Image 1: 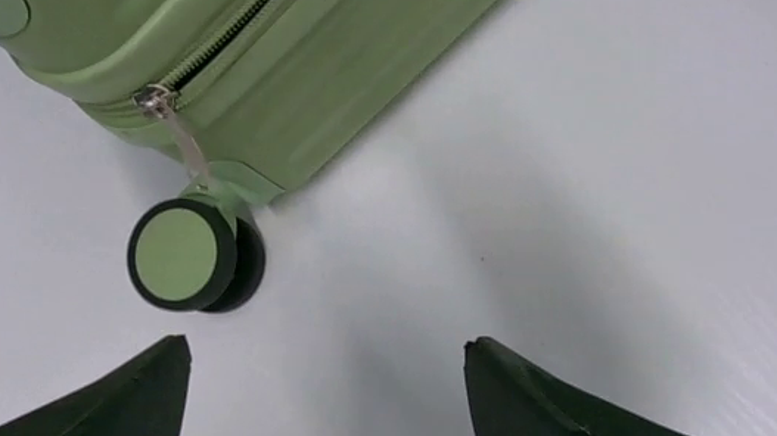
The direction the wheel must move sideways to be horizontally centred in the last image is right.
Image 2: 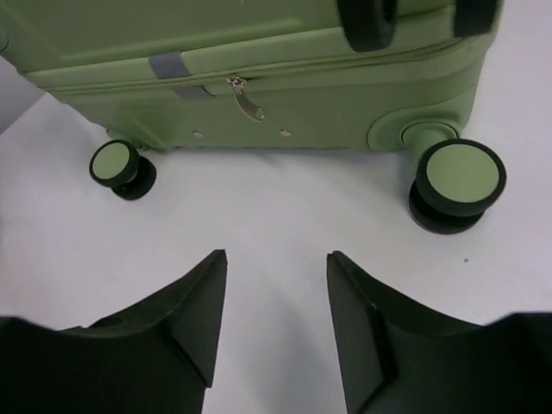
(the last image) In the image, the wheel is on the left.
